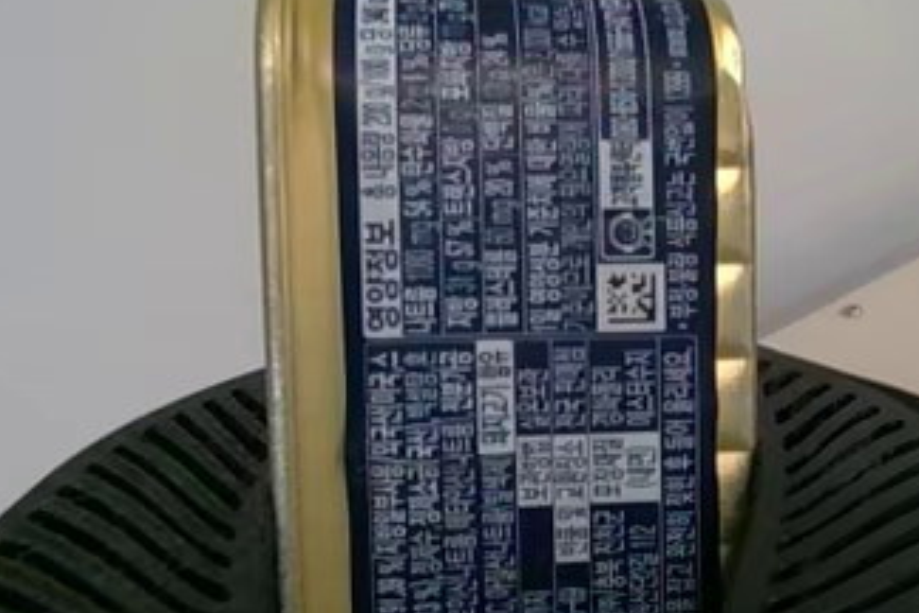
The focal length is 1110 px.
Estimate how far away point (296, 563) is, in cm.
10.0
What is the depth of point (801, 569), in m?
0.095
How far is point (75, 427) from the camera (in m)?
0.459
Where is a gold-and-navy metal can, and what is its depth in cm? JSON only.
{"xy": [506, 163], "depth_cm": 10.2}
